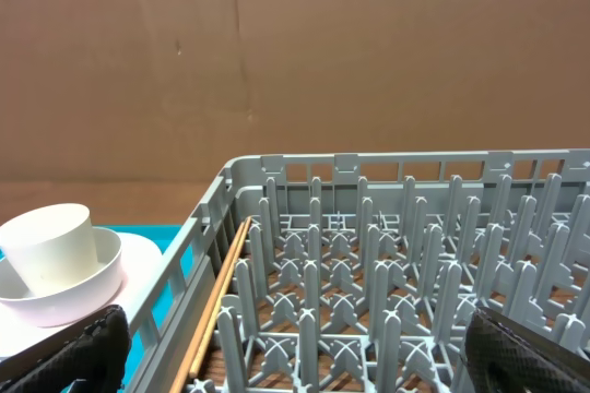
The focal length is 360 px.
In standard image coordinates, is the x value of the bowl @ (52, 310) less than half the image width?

yes

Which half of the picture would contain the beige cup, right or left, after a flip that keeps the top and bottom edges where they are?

right

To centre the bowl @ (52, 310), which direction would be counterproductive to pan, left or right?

right

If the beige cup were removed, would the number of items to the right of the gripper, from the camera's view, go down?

no

